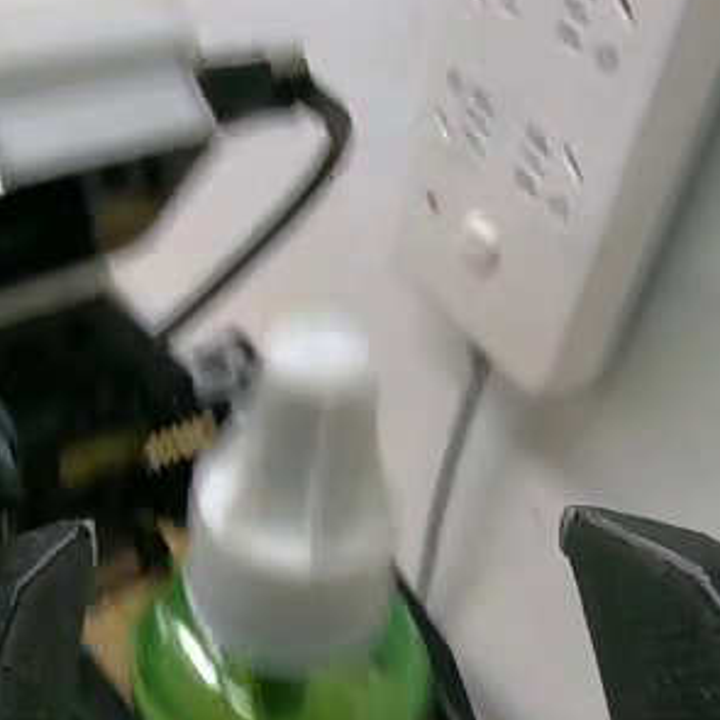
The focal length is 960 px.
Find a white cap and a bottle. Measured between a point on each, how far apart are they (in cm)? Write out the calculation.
White cap: pixel (291, 521), depth ≈ 12.3 cm
Bottle: pixel (281, 669), depth ≈ 13.5 cm
Offset across the image ≈ 2.2 cm
Depth offset = 13.5 − 12.3 = 1.2 cm
Total distance = √(offset across the image² + depth offset²) = √(2.2² + 1.2²) = 2.5 cm
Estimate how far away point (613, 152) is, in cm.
23.8
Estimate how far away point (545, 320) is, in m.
0.28
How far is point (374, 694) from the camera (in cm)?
14.1
